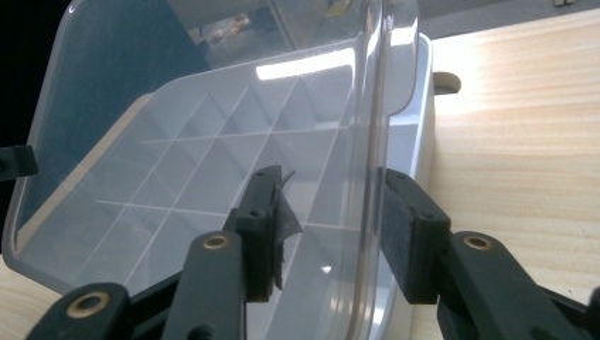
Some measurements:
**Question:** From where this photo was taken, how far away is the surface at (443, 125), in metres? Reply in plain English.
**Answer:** The estimated depth of the surface at (443, 125) from the camera is 0.262 metres.

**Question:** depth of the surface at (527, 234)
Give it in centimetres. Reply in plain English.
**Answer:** The z-distance from the camera to the surface at (527, 234) is 18.8 centimetres.

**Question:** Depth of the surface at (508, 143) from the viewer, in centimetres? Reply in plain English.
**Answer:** Seen from the camera, the surface at (508, 143) lies at a depth of 22.8 centimetres.

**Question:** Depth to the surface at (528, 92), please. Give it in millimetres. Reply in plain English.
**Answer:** The camera sees the surface at (528, 92) at a depth of 246 millimetres.

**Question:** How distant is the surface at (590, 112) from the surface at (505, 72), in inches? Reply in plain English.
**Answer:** The surface at (590, 112) lies at a distance from the surface at (505, 72) of about 2.8 inches.

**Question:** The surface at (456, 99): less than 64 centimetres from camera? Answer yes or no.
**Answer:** yes

